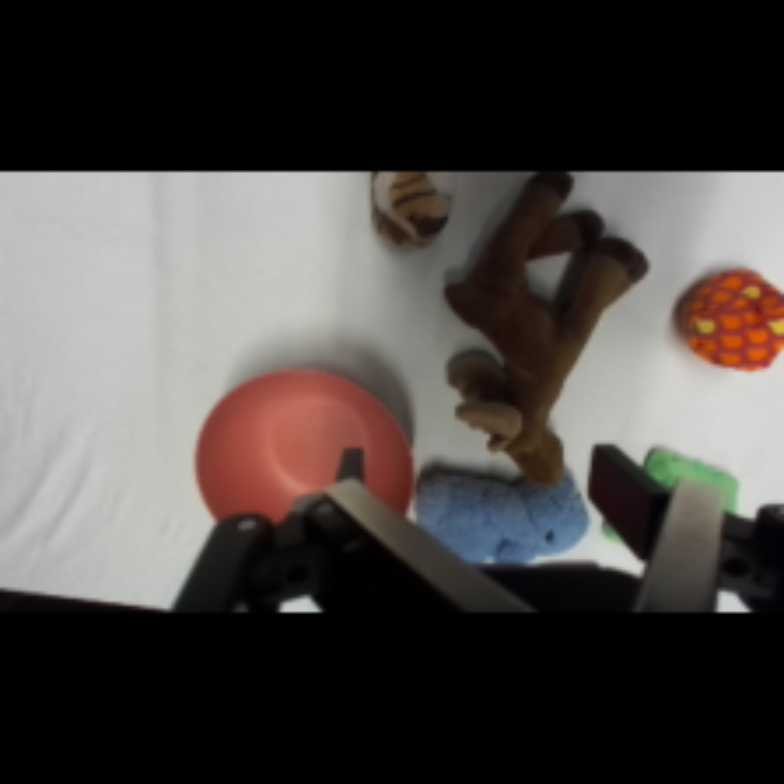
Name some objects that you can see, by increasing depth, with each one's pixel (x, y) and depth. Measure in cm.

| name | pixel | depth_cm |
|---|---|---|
| brown striped plush toy | [411, 208] | 27.6 |
| orange patterned ball | [733, 320] | 29.6 |
| brown moose plush toy | [512, 400] | 32.5 |
| blue plush toy | [477, 519] | 35.0 |
| pink bowl | [271, 442] | 37.9 |

